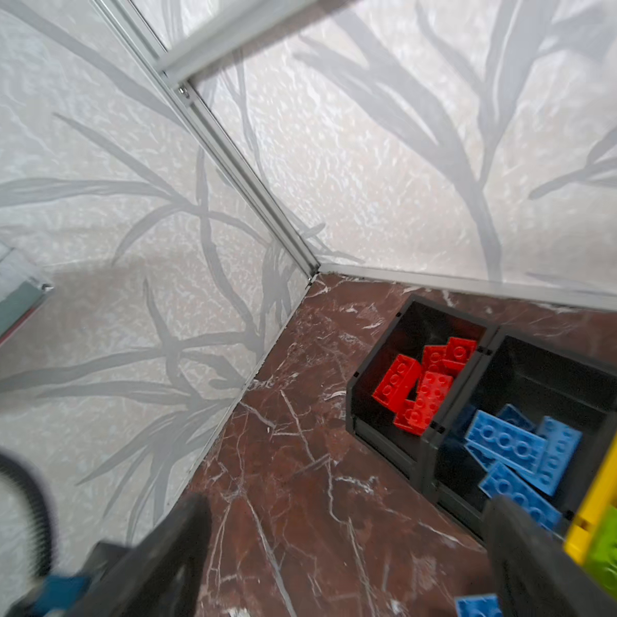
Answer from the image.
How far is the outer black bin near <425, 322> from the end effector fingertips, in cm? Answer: 39.3 centimetres
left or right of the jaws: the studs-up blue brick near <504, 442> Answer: Right
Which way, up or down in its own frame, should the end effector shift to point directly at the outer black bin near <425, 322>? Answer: Down
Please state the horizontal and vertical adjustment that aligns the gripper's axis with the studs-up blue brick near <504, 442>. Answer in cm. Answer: Right: 15.6 centimetres / down: 17.3 centimetres
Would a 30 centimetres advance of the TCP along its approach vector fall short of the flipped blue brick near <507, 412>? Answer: Nope
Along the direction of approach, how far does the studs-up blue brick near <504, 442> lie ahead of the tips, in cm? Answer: 19.0 centimetres
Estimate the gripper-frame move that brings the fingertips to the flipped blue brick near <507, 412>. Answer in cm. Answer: Right: 17.3 centimetres / down: 16.9 centimetres / forward: 22.5 centimetres
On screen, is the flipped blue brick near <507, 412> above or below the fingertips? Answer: Above
